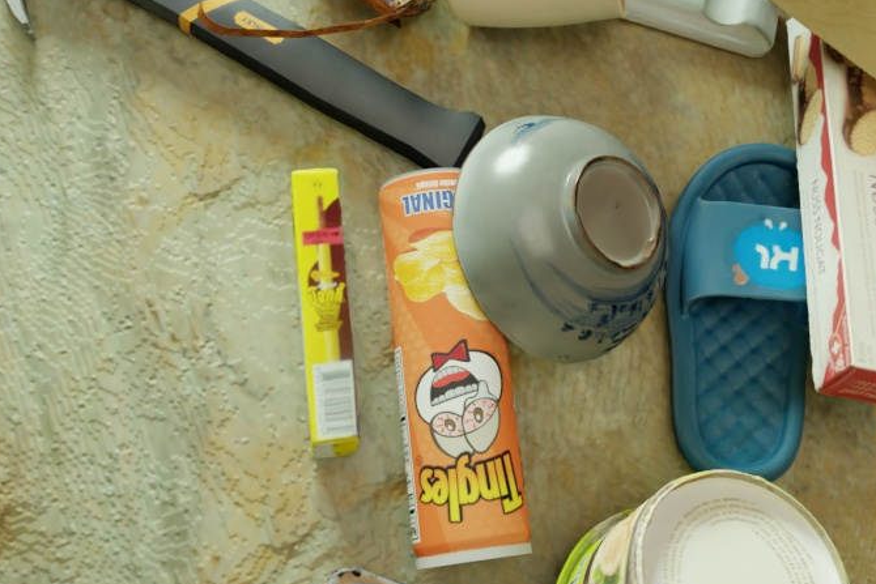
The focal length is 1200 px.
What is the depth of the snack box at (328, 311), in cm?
65.4
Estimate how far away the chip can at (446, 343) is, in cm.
66.1
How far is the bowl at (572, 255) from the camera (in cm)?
67.5
